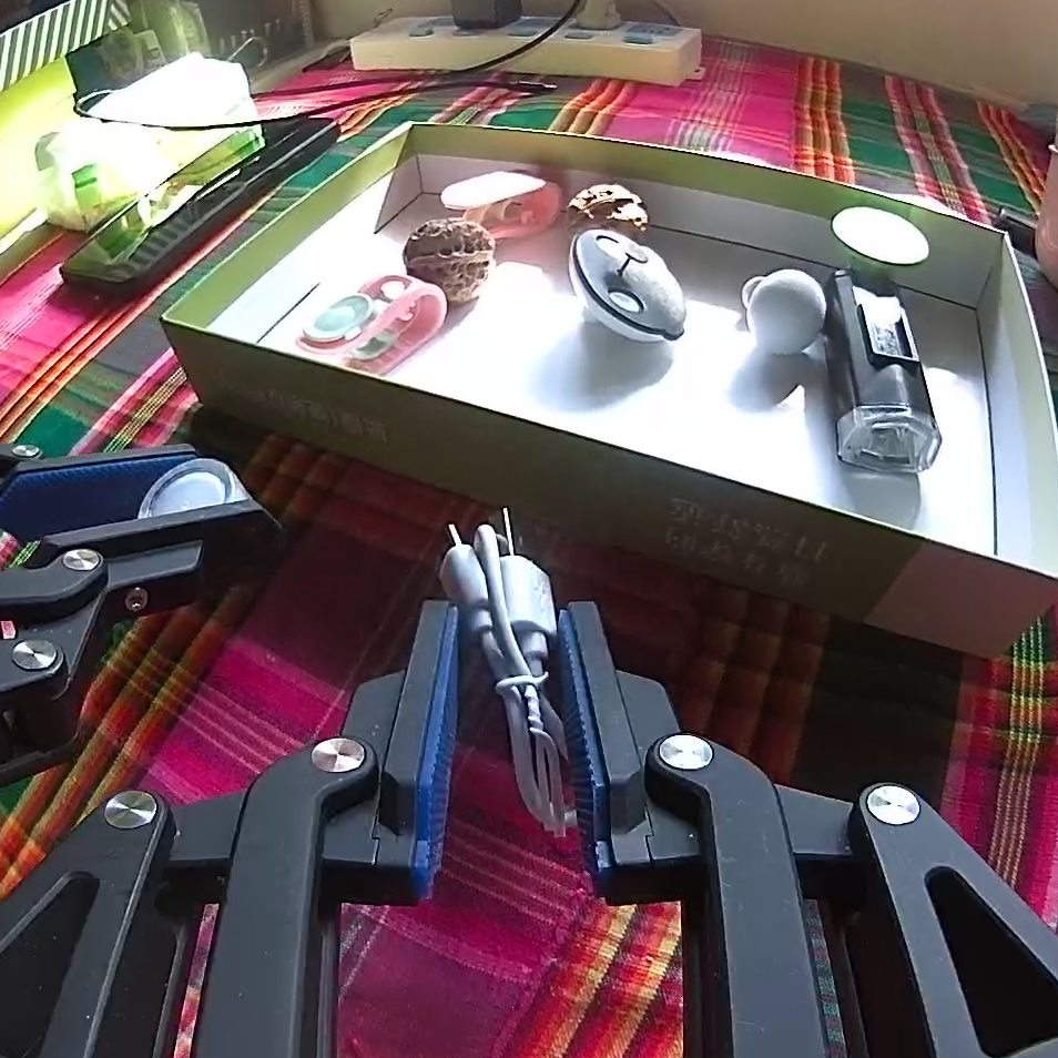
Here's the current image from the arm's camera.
1. If the walnut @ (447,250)'s image x-coordinate (increasing rightward) were mistakenly reported using the mouse's, would the value be too small or too large?
Too large
2. If this photo were mirrored by mistake, on which side of the mouse would the walnut appear, right or left?
Right
